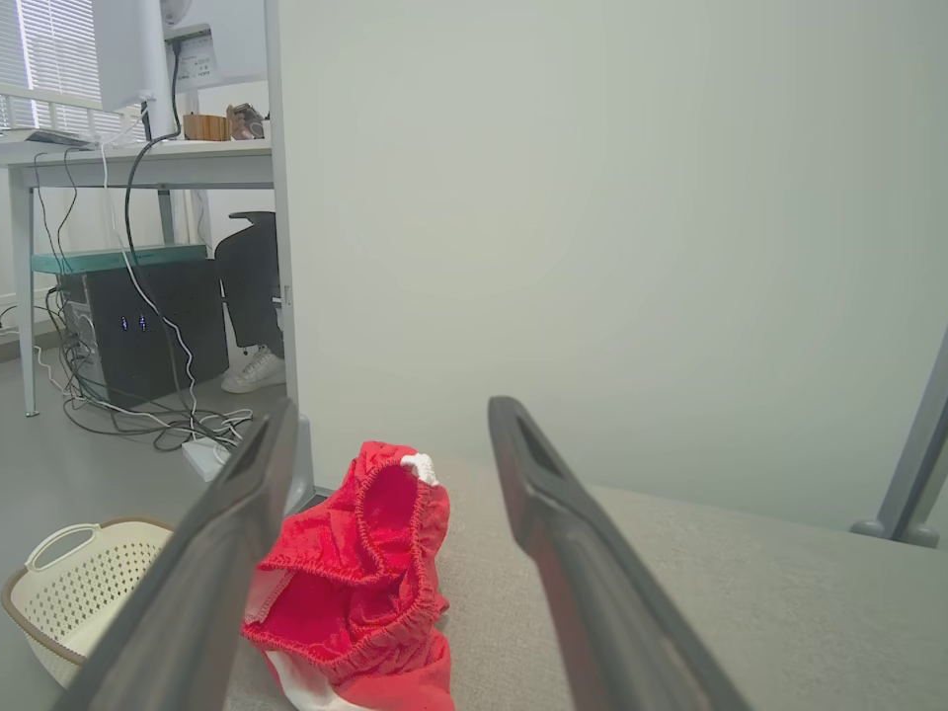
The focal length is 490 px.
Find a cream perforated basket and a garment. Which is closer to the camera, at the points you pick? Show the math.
Cream perforated basket: at (67, 593), depth: about 74.9 cm
Garment: at (247, 260), depth: about 166.5 cm
Comparison: 74.9 < 166.5
Answer: cream perforated basket
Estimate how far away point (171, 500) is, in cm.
115.4
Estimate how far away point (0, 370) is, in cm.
208.2
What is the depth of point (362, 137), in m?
0.78
